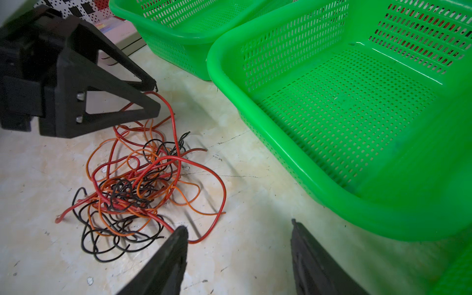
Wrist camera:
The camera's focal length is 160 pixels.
the green basket near (343, 78) approach depth from the gripper tips: 25.8 cm
the green basket near (343, 78) lateral offset from jaws: right by 19.0 cm
the green basket near (343, 78) vert. offset from the tool axis, wrist cam: up by 5.5 cm
